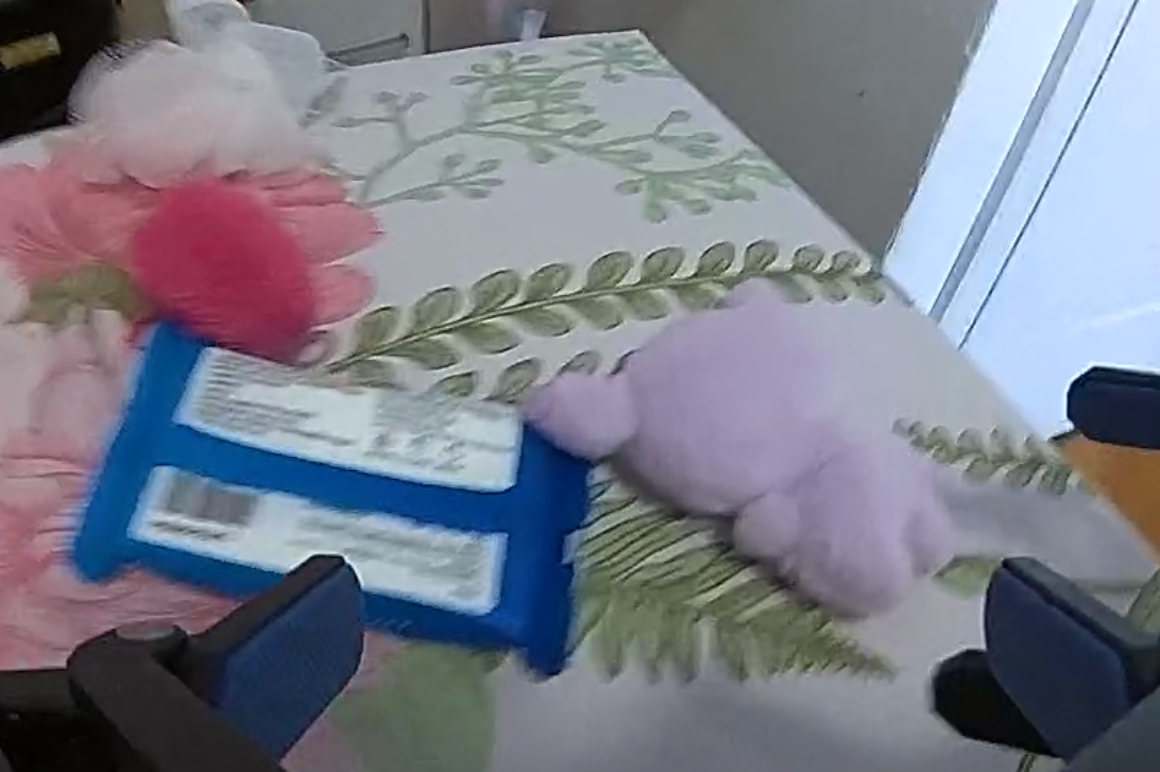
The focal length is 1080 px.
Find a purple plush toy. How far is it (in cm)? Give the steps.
Pixel: (722, 414)
Opposite edges: (638, 350), (952, 543)
Apparent span = √((952 - 638)² + (543 - 350)²) = 369 px
Actual span ≈ 10.6 cm
Distance = focal length · actual span / apparent span = 1080 · 10.6 / 369 = 31.0 cm
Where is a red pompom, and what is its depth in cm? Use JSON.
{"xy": [216, 258], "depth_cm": 27.9}
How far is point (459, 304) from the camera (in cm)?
34.0
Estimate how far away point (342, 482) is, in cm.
26.3
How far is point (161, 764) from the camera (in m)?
0.07
